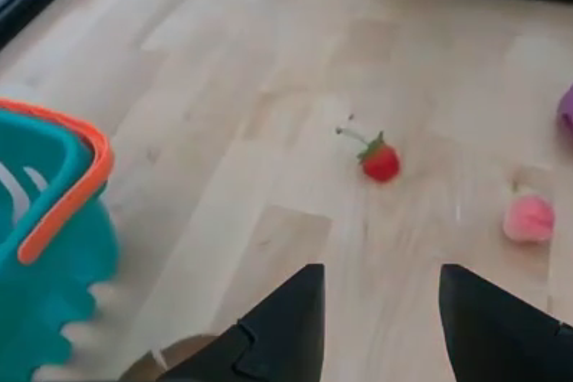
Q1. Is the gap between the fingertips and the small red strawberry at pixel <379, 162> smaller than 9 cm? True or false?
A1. false

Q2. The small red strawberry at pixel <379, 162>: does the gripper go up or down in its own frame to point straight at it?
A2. down

